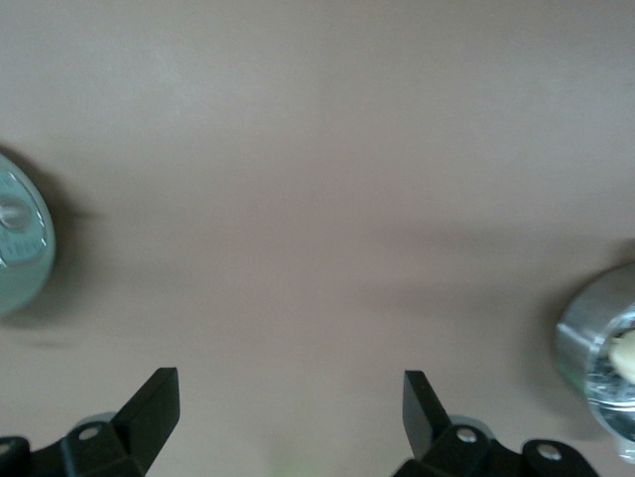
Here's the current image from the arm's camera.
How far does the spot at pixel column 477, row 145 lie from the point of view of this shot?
About 48.6cm
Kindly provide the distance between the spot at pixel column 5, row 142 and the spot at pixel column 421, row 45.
About 55.2cm
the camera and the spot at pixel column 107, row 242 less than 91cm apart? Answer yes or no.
Yes
